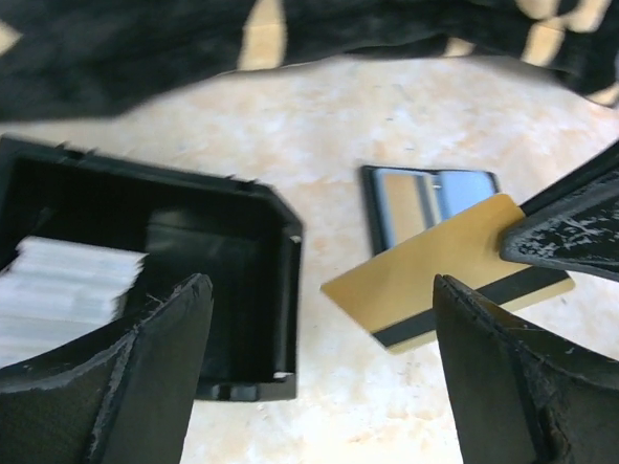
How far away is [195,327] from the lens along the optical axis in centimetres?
12.9

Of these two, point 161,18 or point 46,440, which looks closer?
point 46,440

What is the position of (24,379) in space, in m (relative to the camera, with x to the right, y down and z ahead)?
(-0.042, 0.022, 0.067)

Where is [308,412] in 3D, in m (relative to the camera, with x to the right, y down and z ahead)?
(-0.001, 0.126, 0.318)

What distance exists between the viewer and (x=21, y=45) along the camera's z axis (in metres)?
0.252

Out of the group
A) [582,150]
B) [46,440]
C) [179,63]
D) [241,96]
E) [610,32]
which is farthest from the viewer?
[582,150]

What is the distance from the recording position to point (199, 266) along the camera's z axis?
31.8cm

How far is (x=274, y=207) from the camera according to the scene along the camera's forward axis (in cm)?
27.9

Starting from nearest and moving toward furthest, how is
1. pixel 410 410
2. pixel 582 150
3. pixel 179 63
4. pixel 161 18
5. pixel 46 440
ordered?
pixel 46 440 < pixel 161 18 < pixel 179 63 < pixel 410 410 < pixel 582 150

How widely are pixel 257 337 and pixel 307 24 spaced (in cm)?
23.9

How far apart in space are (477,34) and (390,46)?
3.45 inches

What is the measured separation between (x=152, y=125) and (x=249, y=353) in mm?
181

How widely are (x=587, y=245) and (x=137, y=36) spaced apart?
0.276m

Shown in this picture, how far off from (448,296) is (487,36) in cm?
40.7

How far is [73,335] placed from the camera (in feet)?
0.692

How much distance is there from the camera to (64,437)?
0.065 m

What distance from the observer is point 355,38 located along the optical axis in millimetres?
381

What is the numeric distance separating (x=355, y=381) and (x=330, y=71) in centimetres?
27.2

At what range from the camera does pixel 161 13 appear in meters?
0.284

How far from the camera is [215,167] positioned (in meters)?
0.346

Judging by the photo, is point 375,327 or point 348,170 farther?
point 348,170

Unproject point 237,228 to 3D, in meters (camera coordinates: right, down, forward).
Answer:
(-0.050, -0.002, 0.316)

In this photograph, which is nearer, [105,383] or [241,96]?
[105,383]
